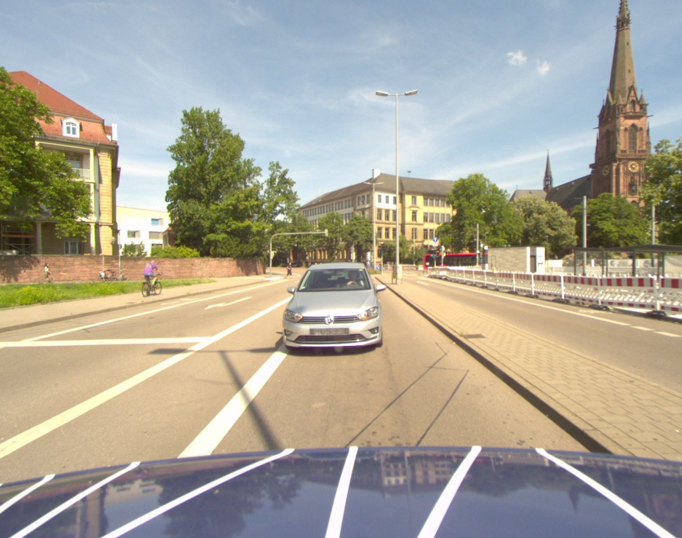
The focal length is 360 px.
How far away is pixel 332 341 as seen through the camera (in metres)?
5.83

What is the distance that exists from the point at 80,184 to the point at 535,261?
40.5 m

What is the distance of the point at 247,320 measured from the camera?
442 inches

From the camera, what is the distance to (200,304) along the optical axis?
54.0ft

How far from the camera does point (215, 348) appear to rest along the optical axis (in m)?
7.66

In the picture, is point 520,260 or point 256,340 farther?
point 520,260

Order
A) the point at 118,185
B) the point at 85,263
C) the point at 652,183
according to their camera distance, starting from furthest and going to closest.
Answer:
the point at 118,185
the point at 652,183
the point at 85,263

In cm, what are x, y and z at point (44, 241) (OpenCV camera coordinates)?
(-3182, -294, 4039)

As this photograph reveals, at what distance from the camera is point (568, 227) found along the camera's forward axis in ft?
239

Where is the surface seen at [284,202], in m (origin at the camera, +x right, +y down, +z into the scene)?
(-7.17, -8.56, 47.30)

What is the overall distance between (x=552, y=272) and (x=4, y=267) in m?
45.2

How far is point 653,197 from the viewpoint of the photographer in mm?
51643

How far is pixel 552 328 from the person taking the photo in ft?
28.8

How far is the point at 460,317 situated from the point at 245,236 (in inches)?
1541

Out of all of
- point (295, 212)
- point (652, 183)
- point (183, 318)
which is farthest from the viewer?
point (652, 183)

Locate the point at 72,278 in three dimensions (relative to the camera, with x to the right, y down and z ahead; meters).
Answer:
(-22.41, 0.83, 31.33)

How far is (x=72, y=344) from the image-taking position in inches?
336

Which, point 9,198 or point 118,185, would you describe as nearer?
point 9,198

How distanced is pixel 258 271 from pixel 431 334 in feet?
145

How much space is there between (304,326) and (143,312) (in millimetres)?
10942

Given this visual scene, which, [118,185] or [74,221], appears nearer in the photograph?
[74,221]

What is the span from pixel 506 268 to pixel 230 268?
1180 inches

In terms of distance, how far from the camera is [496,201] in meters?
71.8
